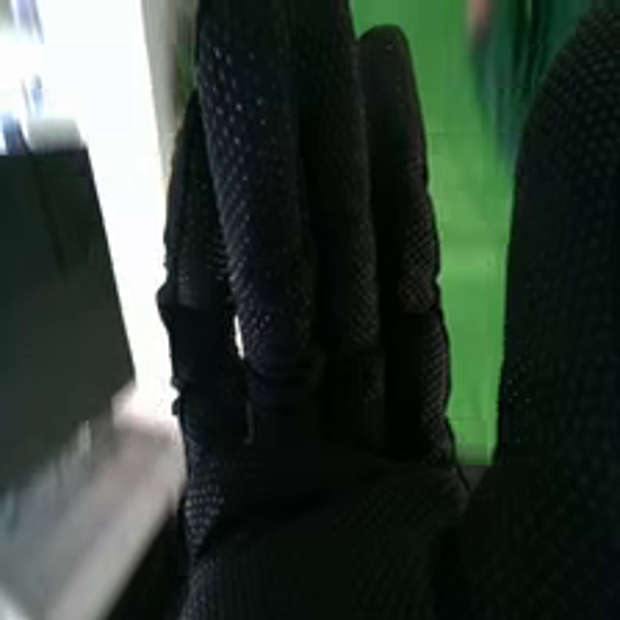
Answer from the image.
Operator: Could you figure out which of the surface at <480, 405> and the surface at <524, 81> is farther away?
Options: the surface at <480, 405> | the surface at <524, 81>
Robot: the surface at <480, 405>
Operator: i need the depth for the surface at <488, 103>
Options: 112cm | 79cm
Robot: 79cm
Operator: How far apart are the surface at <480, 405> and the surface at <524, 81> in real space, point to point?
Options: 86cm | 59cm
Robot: 86cm
